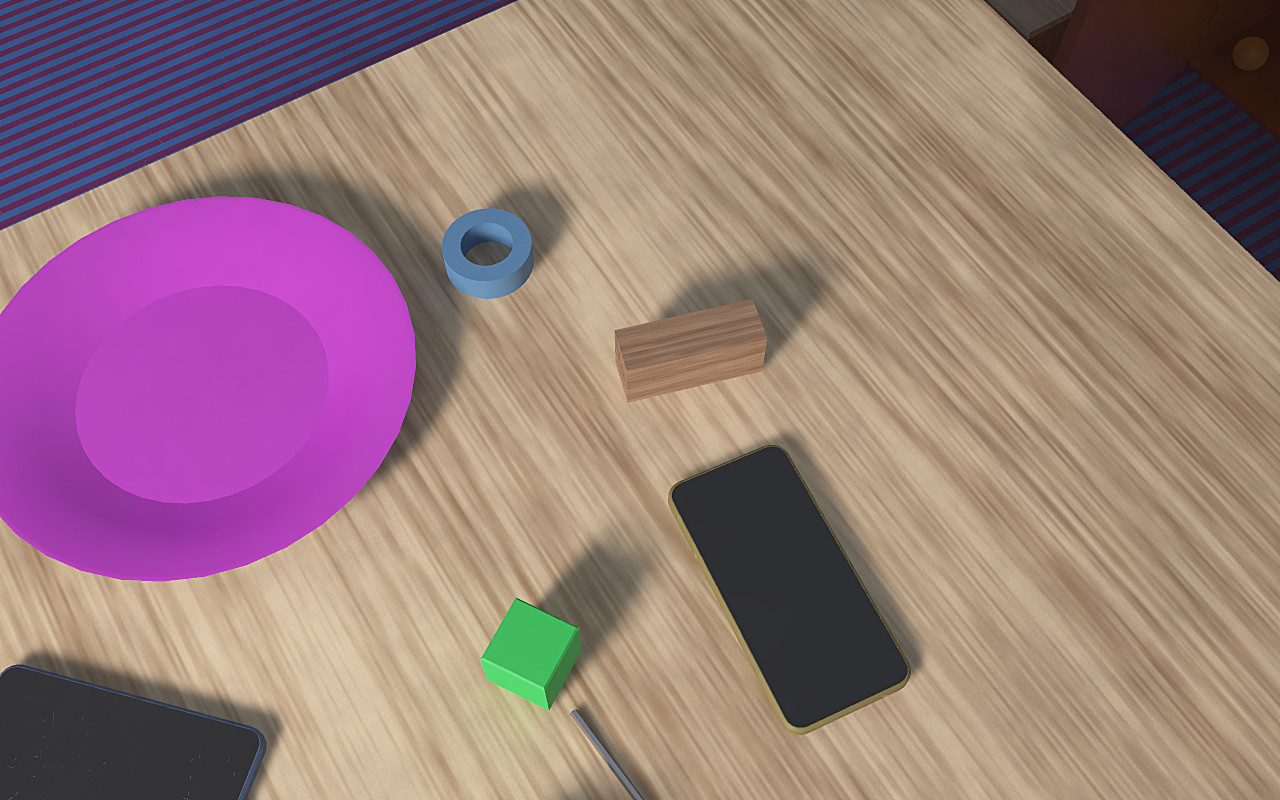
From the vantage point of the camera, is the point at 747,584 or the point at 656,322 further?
the point at 656,322

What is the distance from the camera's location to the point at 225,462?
743 millimetres

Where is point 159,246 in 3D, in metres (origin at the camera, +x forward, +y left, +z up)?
(0.804, 0.294, 0.094)

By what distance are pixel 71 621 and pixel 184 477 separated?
96mm

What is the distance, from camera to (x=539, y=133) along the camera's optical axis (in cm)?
86.6

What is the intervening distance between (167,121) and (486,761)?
50.40 inches

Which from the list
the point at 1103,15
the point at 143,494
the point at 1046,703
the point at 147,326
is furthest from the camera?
the point at 1103,15

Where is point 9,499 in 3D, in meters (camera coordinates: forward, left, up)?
(0.714, 0.342, -0.054)

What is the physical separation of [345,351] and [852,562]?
1.041 feet

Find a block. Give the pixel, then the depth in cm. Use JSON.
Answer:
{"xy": [690, 350], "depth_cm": 74.1}

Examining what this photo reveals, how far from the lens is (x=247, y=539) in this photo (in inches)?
27.80

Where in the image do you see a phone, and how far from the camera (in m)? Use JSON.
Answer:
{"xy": [788, 589], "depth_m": 0.701}

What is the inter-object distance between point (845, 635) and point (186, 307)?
0.435m

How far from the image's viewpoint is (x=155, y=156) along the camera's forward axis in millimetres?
1667

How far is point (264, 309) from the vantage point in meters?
0.794

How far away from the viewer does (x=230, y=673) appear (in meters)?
0.688

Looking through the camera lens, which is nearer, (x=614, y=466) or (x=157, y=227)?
(x=614, y=466)

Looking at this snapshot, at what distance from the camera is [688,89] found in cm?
88.4

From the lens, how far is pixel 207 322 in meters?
0.789
